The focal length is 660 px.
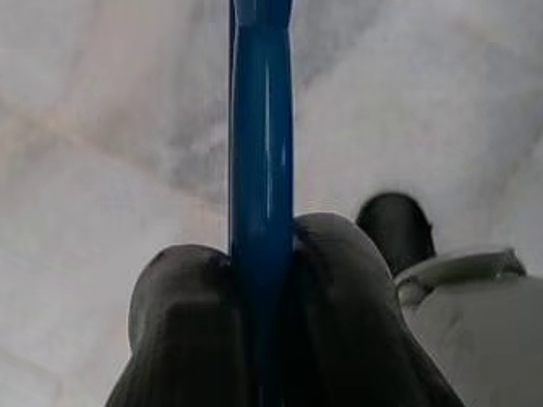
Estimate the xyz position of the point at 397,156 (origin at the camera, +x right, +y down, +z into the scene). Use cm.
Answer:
(11.9, -4.4, 64.0)

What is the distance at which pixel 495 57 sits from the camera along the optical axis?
635 mm

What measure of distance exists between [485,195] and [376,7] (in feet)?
0.668

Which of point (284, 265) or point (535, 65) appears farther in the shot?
point (535, 65)

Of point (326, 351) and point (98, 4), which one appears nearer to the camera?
point (326, 351)

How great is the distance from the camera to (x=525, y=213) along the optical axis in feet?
2.102

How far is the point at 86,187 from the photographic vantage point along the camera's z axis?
0.647 m

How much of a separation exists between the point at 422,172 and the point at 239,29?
570 mm

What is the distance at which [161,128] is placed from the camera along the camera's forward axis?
2.112 ft

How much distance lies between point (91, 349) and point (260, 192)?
0.608m

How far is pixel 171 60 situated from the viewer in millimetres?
641

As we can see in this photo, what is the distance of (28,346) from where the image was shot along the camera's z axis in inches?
25.64

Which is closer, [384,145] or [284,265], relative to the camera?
[284,265]

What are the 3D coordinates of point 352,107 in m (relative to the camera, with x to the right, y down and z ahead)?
(0.076, -0.090, 0.639)

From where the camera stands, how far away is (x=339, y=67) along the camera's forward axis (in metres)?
0.638

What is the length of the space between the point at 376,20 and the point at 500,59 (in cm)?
11.8

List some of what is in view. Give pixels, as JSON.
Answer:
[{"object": "blue hanger", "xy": [260, 85]}]

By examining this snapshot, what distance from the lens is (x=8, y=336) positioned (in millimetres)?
652
